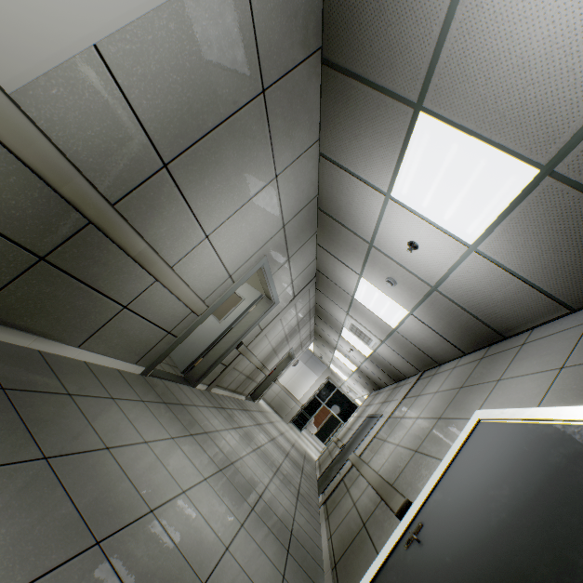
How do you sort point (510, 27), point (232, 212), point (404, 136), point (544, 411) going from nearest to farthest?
point (510, 27) < point (544, 411) < point (404, 136) < point (232, 212)

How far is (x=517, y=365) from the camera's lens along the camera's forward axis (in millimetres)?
2855

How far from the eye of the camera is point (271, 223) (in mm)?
3759

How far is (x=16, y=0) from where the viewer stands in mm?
1163

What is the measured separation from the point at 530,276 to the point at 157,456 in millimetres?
3571

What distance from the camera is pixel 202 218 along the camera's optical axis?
2.76m

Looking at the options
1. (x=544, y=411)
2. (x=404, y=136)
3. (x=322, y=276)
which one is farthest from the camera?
(x=322, y=276)

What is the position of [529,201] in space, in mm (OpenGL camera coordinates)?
(1776, 674, -2227)

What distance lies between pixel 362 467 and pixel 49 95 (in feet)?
18.1

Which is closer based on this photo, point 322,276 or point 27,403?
point 27,403

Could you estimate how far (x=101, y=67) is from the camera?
1515 millimetres

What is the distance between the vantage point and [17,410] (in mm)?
1621

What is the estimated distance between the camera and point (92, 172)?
1.79m

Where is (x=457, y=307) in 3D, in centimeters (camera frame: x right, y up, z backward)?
(211, -20, -378)

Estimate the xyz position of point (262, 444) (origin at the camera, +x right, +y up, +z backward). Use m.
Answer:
(-0.58, -3.07, -5.95)

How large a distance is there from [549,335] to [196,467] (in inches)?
138

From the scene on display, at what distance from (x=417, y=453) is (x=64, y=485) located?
3328mm

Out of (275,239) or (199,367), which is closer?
(275,239)

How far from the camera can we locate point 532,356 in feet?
8.98

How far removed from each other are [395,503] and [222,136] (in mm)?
3618

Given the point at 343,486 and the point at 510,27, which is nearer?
the point at 510,27

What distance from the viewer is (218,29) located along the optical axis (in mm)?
1828

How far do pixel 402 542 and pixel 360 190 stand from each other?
11.0ft
